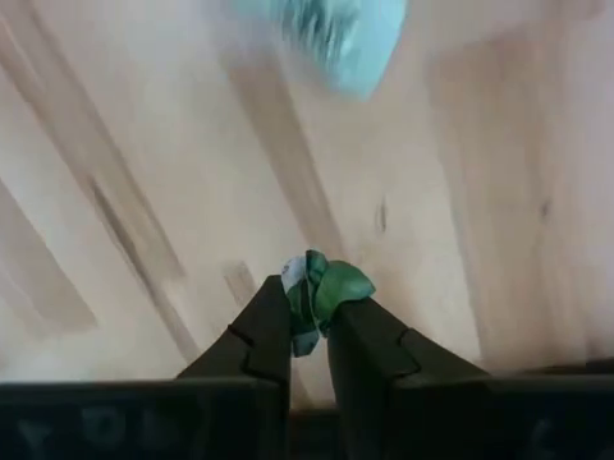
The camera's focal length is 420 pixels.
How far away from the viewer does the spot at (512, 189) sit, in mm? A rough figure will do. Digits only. 166
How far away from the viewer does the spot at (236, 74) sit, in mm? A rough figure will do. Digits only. 152
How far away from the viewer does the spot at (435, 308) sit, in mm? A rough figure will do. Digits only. 194
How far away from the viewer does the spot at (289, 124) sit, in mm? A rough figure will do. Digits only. 159
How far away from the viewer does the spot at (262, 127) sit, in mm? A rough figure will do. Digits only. 160
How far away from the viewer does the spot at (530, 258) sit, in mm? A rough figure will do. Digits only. 180
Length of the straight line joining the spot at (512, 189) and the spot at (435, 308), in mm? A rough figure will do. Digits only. 62
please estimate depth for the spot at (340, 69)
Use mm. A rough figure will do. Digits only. 144
